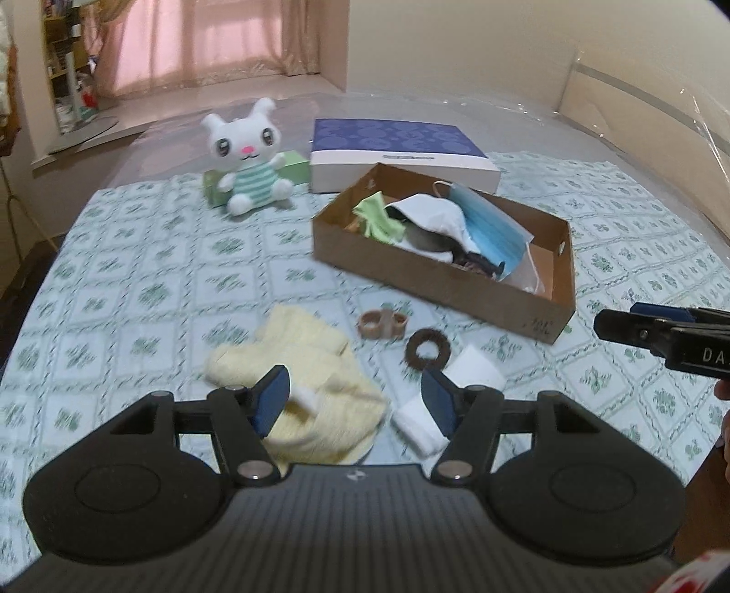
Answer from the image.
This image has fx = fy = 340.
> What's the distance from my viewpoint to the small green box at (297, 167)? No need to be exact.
Approximately 60 centimetres.
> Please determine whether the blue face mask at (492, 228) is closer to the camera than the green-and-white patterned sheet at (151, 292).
Nope.
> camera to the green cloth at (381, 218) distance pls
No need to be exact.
Approximately 47 centimetres.
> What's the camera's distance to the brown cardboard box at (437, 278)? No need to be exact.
Approximately 39 centimetres.
